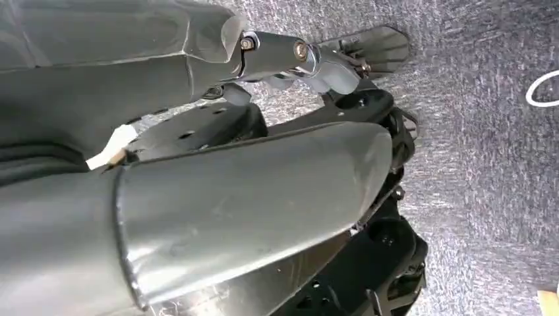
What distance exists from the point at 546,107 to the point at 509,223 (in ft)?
0.94

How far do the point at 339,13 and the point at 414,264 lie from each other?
1.637 feet

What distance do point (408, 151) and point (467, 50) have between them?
0.39 m

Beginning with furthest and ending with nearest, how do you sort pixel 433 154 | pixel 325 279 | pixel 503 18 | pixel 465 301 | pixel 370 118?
1. pixel 465 301
2. pixel 433 154
3. pixel 503 18
4. pixel 325 279
5. pixel 370 118

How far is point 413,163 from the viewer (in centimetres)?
68.7

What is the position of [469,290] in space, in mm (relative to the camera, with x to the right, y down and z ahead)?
(547, 377, 814)

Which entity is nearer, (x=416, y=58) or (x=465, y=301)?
(x=416, y=58)

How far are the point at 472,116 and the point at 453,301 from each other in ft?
2.01

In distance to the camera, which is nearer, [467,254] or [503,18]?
[503,18]

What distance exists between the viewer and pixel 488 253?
28.35 inches

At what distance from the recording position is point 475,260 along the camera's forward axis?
2.462 feet

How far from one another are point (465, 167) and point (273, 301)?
61.1 cm

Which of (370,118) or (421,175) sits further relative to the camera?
(421,175)

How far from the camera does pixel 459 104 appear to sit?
1.879 ft

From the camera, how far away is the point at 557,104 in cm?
50.2

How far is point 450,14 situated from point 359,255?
46.1 centimetres

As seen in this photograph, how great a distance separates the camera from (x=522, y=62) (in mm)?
495

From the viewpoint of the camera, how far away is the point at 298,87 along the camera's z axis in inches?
28.45

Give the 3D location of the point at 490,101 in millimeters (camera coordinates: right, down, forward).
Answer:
(408, -112, 547)

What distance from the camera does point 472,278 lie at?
78.7 centimetres

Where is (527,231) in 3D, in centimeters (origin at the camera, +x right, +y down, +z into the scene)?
(56.7, 16.4, 64.6)

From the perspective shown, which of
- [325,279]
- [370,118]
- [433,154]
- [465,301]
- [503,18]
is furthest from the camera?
[465,301]

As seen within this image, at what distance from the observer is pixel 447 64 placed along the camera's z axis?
546 millimetres
